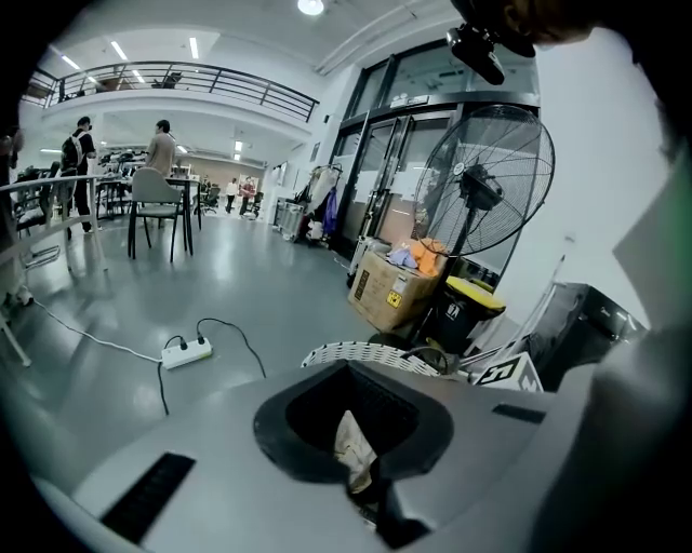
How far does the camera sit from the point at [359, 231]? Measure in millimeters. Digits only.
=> 2523
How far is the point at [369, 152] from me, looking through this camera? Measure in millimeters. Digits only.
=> 2387
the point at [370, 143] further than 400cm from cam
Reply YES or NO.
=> NO
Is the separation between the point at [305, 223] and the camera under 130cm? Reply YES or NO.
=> NO
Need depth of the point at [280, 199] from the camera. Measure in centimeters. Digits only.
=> 365.1
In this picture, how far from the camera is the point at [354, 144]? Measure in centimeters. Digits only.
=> 275.8
